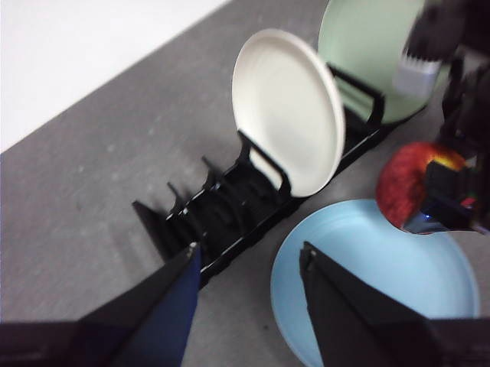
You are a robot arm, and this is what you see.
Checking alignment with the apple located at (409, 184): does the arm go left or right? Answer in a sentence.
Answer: To center on the apple located at (409, 184), the arm must translate right.
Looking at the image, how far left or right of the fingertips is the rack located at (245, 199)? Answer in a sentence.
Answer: Measured sideways from the fingers, the position of the rack located at (245, 199) is 8 mm to the left.
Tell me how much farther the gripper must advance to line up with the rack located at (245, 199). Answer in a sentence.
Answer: Looking down the gripper's axis, the fingertips are behind the rack located at (245, 199) by 332 mm.
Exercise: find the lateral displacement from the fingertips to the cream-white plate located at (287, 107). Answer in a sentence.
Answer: I need to move sideways to line up with the cream-white plate located at (287, 107), and the move is 46 mm to the right.
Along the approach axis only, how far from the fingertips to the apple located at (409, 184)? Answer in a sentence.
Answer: The forward offset of the apple located at (409, 184) from the gripper's fingertips along the gripper's pointing direction is 165 mm.
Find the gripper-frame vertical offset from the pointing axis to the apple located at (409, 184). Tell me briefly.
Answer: You'd move 34 mm down.
